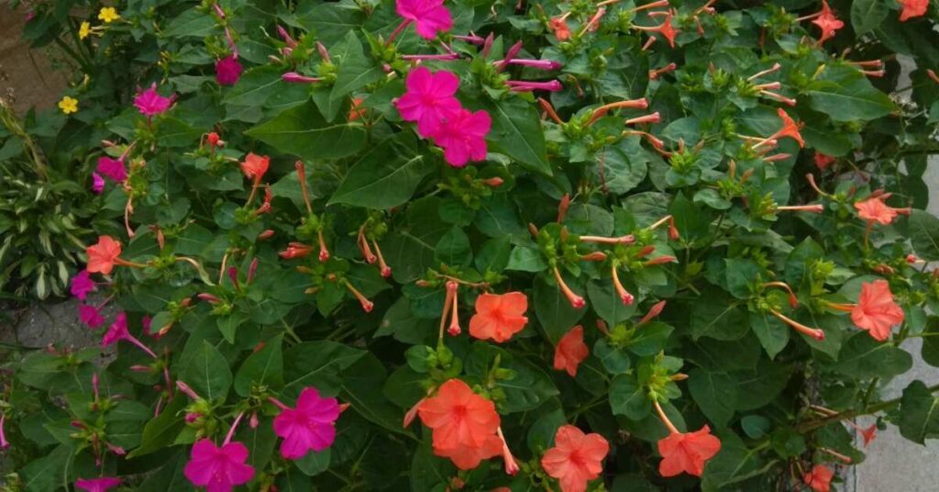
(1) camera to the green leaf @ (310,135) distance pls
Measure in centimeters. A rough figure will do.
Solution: 57 centimeters.
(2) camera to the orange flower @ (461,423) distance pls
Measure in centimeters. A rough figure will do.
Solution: 54 centimeters.
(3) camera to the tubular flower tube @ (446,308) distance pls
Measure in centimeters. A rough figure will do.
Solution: 58 centimeters.
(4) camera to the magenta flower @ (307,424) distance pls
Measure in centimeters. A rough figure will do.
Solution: 57 centimeters.
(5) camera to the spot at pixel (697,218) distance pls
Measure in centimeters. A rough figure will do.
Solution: 64 centimeters.
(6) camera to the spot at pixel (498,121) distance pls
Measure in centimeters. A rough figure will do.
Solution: 57 centimeters.
